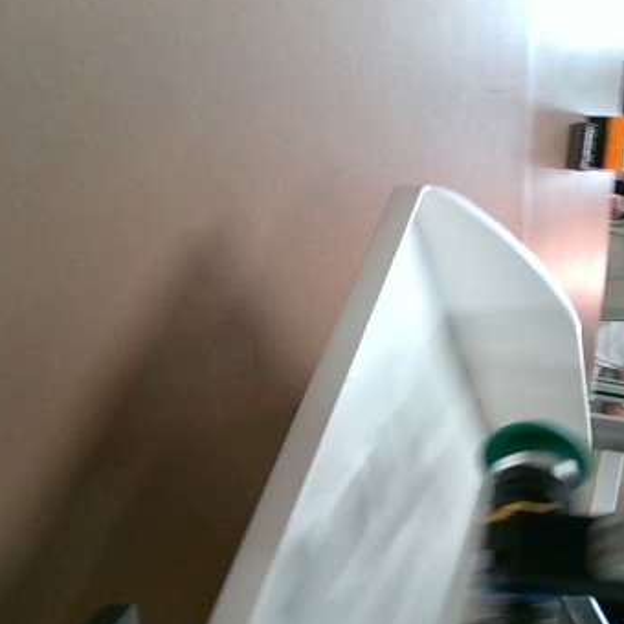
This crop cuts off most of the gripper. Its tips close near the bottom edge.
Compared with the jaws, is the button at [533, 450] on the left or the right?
Pretty sure it's right.
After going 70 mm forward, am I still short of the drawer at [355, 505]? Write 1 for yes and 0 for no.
1
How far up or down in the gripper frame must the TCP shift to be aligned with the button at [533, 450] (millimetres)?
Go 13 mm up.
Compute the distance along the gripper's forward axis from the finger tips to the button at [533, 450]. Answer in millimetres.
The button at [533, 450] is 112 mm ahead.
